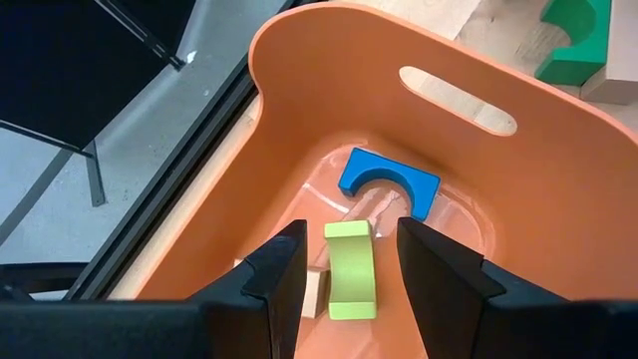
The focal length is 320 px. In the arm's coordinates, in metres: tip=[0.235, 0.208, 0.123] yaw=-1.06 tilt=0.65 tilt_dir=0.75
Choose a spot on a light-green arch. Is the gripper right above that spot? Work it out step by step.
Light-green arch: at (351, 269)
Spot straight below the gripper: (366, 256)
Offset right in the image ≈ -0.011 m
Offset up in the image ≈ -0.008 m
Image right, in the arm's axes = (cos(yaw), sin(yaw)) = (cos(-1.06), sin(-1.06)) = (0.489, -0.872)
Image up, in the arm's axes = (-sin(yaw), cos(yaw)) = (0.872, 0.489)
Move = offset right × image right + offset up × image up = -0.011 × (0.489, -0.872) + (-0.008) × (0.872, 0.489) = (-0.012, 0.006) m
Target = tip + move = (0.235, 0.208) + (-0.012, 0.006) = (0.223, 0.214) m
Distance to move = √((-0.012)² + 0.006²) = 0.013 m
Lined up (within 0.02 m)? 0.013 < 0.02, so yes
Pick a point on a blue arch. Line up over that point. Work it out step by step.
Blue arch: at (395, 169)
Spot straight below the gripper: (366, 256)
Offset right in the image ≈ 0.021 m
Offset up in the image ≈ 0.055 m
Image right, in the arm's axes = (cos(yaw), sin(yaw)) = (cos(-1.06), sin(-1.06)) = (0.489, -0.872)
Image up, in the arm's axes = (-sin(yaw), cos(yaw)) = (0.872, 0.489)
Move = offset right × image right + offset up × image up = 0.021 × (0.489, -0.872) + 0.055 × (0.872, 0.489) = (0.058, 0.009) m
Target = tip + move = (0.235, 0.208) + (0.058, 0.009) = (0.293, 0.217) m
Distance to move = √(0.058² + 0.009²) = 0.059 m
Lined up to begin with (within 0.02 m)? 0.059 ≥ 0.02, so no
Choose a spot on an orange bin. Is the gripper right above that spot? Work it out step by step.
Orange bin: at (298, 110)
Spot straight below the gripper: (366, 256)
Offset right in the image ≈ -0.037 m
Offset up in the image ≈ 0.089 m
Image right, in the arm's axes = (cos(yaw), sin(yaw)) = (cos(-1.06), sin(-1.06)) = (0.489, -0.872)
Image up, in the arm's axes = (-sin(yaw), cos(yaw)) = (0.872, 0.489)
Move = offset right × image right + offset up × image up = -0.037 × (0.489, -0.872) + 0.089 × (0.872, 0.489) = (0.060, 0.076) m
Target = tip + move = (0.235, 0.208) + (0.060, 0.076) = (0.295, 0.284) m
Distance to move = √(0.060² + 0.076²) = 0.097 m
Lined up (within 0.02 m)? 0.097 ≥ 0.02, so no
